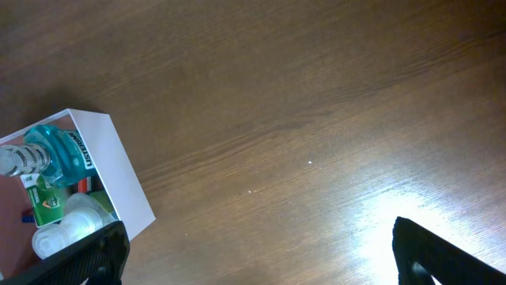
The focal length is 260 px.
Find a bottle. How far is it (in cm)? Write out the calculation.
Position in the image: (53, 155)
Endpoints: (44, 178), (55, 126)
Span in the image = √((55 - 44)² + (178 - 126)²) = 53 px
Real span ≈ 6.3 cm
Depth = focal length × real span / span in the image = 260 × 6.3 / 53 = 30.9 cm
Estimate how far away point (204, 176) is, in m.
0.422
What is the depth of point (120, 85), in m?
0.421
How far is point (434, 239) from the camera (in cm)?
7.4
